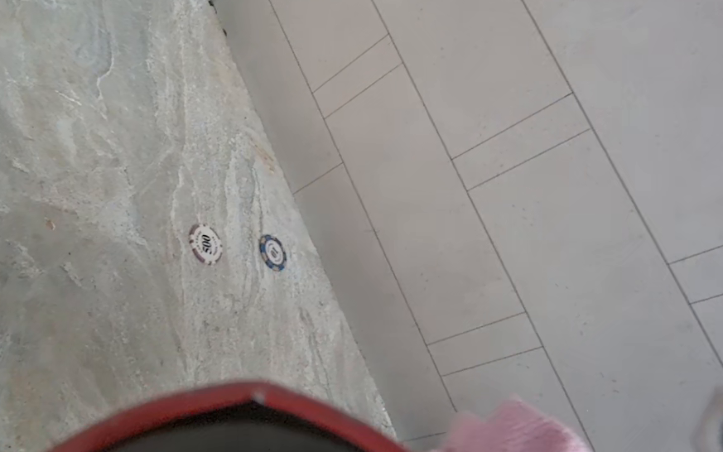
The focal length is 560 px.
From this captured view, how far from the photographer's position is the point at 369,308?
708mm

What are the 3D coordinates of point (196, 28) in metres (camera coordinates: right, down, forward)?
(-0.204, -0.227, 0.646)

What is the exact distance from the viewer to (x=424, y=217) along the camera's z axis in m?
0.663

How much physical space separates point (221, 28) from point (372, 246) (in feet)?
1.065

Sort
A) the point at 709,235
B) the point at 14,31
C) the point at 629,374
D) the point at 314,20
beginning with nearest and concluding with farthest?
the point at 14,31
the point at 709,235
the point at 629,374
the point at 314,20

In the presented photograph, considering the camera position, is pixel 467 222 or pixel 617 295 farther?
pixel 467 222

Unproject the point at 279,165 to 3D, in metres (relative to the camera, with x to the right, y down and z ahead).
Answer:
(-0.106, -0.068, 0.675)

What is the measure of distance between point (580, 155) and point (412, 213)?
6.84 inches

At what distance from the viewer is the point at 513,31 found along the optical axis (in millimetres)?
597

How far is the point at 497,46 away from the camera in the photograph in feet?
1.987

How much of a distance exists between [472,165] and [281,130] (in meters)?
0.249

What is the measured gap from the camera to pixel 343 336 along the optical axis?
65.2 cm

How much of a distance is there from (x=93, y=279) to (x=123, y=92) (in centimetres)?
19.3

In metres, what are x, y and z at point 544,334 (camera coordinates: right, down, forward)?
(0.173, 0.102, 0.625)

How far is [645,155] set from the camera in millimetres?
567

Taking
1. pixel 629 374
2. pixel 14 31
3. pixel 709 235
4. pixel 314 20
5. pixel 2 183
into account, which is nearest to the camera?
pixel 2 183

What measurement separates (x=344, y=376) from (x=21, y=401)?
357mm

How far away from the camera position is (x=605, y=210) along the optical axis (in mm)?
586

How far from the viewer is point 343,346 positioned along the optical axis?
64.4 centimetres

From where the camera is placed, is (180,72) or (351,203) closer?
(180,72)

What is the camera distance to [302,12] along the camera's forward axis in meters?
0.696

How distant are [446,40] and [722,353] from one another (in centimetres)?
36.1
